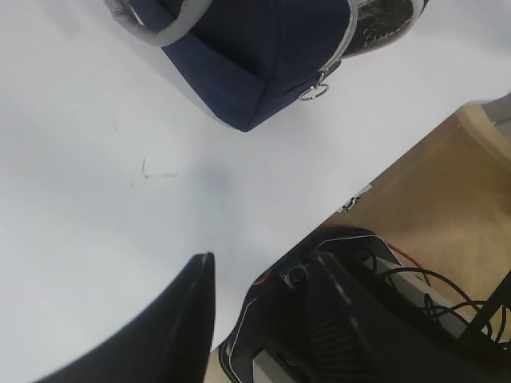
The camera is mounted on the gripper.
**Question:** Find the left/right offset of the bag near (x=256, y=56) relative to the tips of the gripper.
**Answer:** left by 3 millimetres

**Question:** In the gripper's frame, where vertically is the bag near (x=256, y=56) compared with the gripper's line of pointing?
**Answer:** up by 55 millimetres

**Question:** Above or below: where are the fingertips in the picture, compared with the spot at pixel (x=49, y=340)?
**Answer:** above

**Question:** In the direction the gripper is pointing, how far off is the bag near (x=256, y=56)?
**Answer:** 172 millimetres

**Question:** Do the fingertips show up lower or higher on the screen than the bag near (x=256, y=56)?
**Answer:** lower

